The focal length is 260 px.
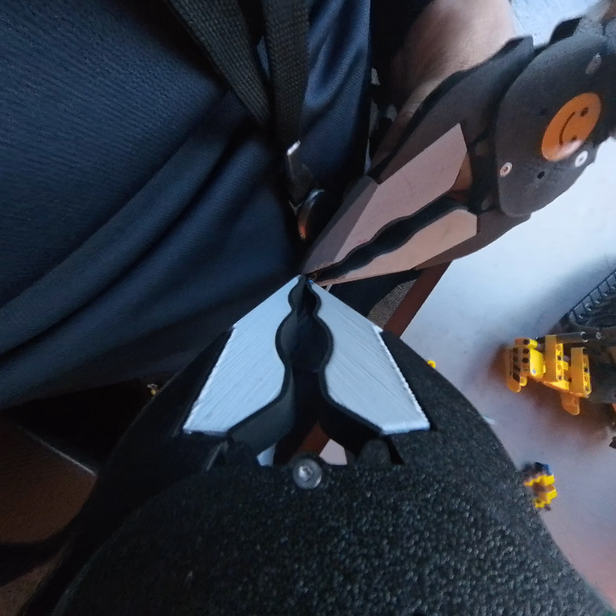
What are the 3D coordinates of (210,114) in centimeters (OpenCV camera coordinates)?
(-3.6, -7.2, 9.6)

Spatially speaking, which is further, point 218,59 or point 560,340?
point 560,340

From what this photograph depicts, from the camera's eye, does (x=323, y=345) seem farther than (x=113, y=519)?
Yes

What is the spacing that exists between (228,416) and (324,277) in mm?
103

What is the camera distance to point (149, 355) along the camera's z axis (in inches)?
6.10

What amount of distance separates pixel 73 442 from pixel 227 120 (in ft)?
0.922

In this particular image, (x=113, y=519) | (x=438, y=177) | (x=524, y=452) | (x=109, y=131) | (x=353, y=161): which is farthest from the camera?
(x=524, y=452)

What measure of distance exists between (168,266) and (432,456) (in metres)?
0.122

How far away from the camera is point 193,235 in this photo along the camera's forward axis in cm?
11.9

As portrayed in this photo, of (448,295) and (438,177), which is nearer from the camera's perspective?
(438,177)

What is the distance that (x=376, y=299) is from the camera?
0.217 meters

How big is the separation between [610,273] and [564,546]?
282mm

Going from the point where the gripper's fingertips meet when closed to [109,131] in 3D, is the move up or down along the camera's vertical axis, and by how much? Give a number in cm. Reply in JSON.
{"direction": "up", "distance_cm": 3.7}

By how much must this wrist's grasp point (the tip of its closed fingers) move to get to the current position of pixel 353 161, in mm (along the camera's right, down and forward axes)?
(30, -81, 15)

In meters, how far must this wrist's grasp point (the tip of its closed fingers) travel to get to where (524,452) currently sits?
0.274

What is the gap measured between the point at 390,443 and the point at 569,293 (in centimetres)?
29.7

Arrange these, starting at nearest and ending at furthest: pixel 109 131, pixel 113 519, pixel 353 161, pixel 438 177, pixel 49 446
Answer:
1. pixel 113 519
2. pixel 109 131
3. pixel 438 177
4. pixel 353 161
5. pixel 49 446

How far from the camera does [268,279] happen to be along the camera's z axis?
165mm

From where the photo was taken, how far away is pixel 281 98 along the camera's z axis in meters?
0.098

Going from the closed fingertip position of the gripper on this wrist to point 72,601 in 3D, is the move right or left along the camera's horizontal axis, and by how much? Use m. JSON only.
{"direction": "left", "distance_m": 0.033}

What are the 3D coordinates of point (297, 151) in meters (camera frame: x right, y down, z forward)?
(-0.005, -0.075, 0.124)

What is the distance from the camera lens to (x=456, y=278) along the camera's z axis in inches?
8.56

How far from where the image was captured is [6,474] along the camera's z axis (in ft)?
0.654

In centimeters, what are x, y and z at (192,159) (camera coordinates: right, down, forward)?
(-4.5, -5.8, 10.1)

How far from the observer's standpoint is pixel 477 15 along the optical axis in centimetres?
13.7

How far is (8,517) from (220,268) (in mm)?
267

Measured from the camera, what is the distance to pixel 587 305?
0.247 m
